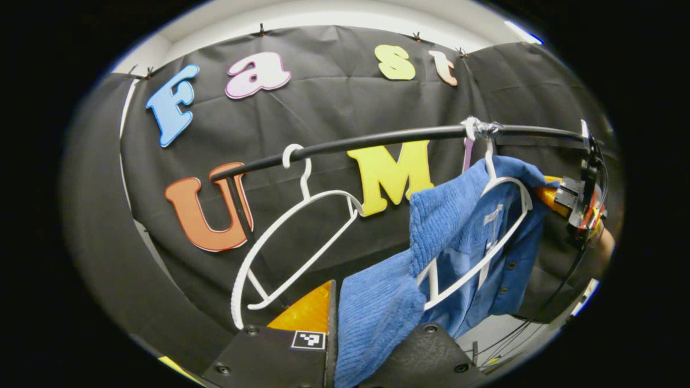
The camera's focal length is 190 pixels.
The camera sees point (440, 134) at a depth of 7.5 in.
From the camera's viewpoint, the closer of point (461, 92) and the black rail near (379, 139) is the black rail near (379, 139).
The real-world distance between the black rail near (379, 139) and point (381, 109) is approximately 18.5 in.
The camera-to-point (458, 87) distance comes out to 26.1 in.
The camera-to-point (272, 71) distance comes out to 17.3 in.
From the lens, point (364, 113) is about 22.5 in away.
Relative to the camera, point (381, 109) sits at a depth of 23.2 in.
